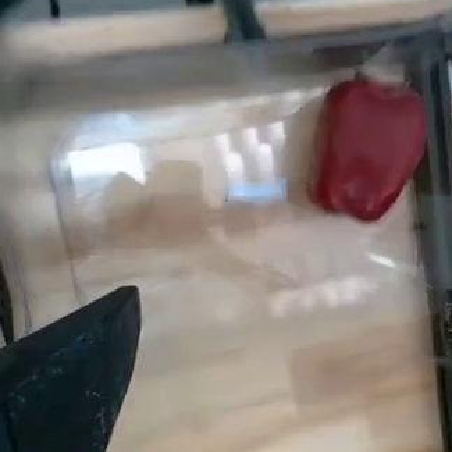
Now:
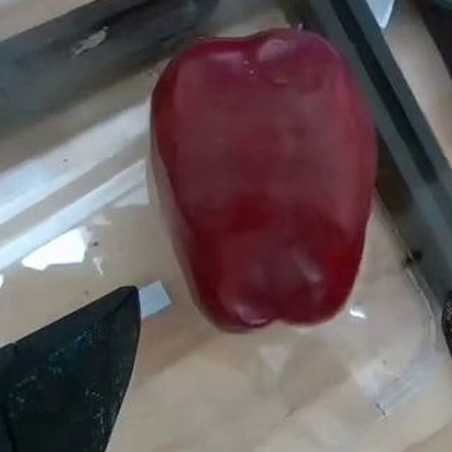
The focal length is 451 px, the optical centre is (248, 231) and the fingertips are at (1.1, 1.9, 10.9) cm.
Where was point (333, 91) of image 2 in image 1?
[413, 120]
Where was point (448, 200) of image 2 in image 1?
[449, 205]
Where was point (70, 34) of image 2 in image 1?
[300, 48]
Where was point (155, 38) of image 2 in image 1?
[336, 61]
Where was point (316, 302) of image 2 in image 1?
[368, 210]
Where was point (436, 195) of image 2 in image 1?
[445, 202]
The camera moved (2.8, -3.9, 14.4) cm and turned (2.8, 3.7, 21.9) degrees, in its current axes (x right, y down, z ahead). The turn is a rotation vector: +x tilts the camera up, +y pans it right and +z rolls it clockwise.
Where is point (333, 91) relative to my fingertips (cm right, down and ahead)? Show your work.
Match in image 1: (413, 120)
Lens distortion: small, but the parallax is too slight for a reliable depth
Estimated depth ≈ 12.1 cm
Right of the camera = (x - centre x) × depth / focal length = (333 - 248) × 12.1 / 451 = 2.3 cm
Down from the camera = (y - centre y) × depth / focal length = (91 - 231) × 12.1 / 451 = -3.8 cm
Offset = (right, down, depth) - fingertips = (2.3, -3.8, 12.1) - (1.1, 1.9, 10.9) = (1.2, -5.7, 1.2) cm
Between the fingers? no
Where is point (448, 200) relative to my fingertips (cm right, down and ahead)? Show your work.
Match in image 1: (449, 205)
Lens distortion: small
Without the rotation = (449, 205) rotated by (-2.8, -3.7, -21.9) degrees = (396, 161)
Parallax in x = 396 - 448 = -52 px
Pixels from centre = 396 - 248 = 148 px
Depth = (focal length × move right - pixels from centre × move ahead) / parallax = (451 × 2.8 - 148 × 14.4) / (-52) = (1262.8 - 2131.2) / (-52) = -868.4 / (-52) = 16.7 cm
Right of the camera = (x - centre x) × depth / focal length = (448 - 248) × 16.7 / 451 = 7.4 cm
Down from the camera = (y - centre y) × depth / focal length = (200 - 231) × 16.7 / 451 = -1.1 cm
Offset = (right, down, depth) - fingertips = (7.4, -1.1, 16.7) - (1.1, 1.9, 10.9) = (6.3, -3.0, 5.8) cm
Between the fingers? no
